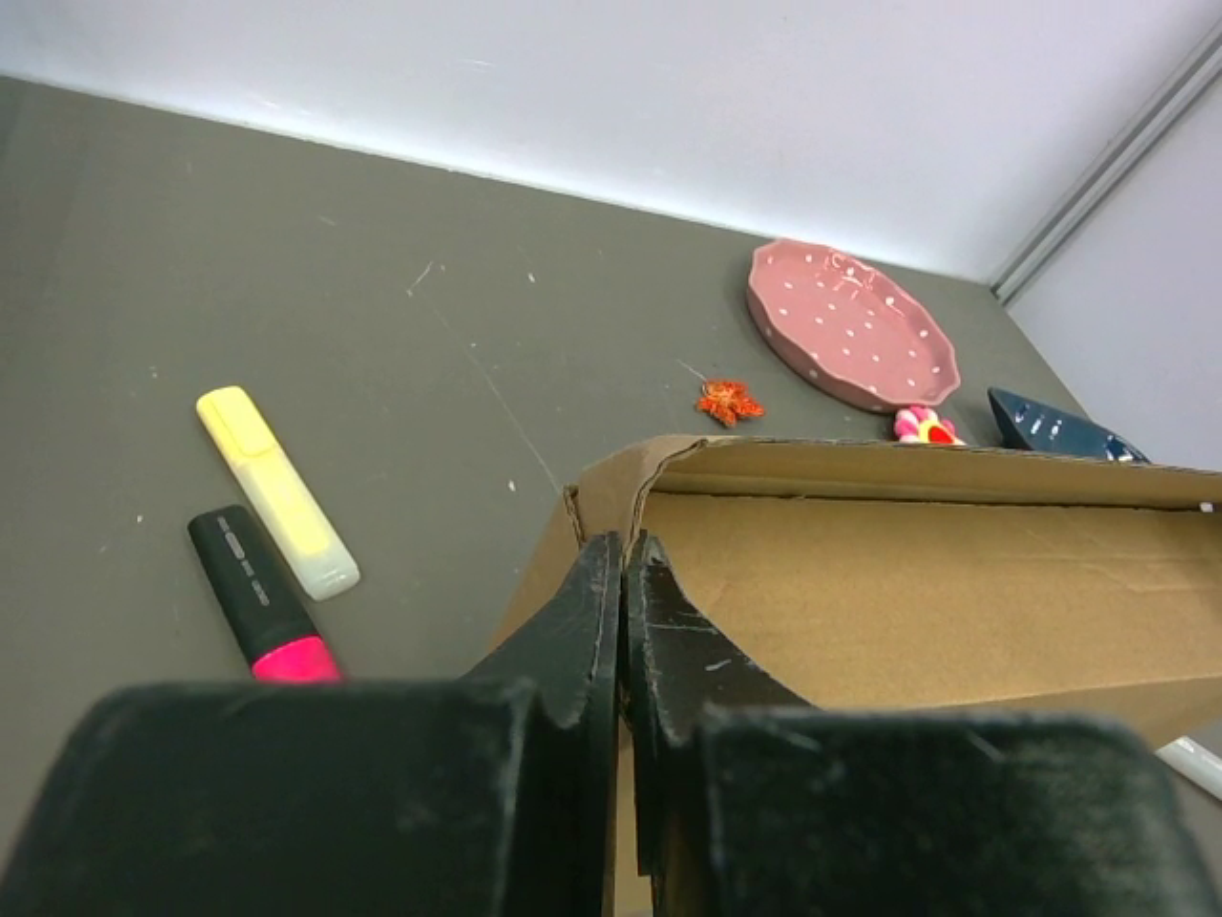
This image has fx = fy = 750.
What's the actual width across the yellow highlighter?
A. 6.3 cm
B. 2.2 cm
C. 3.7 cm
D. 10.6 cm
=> B. 2.2 cm
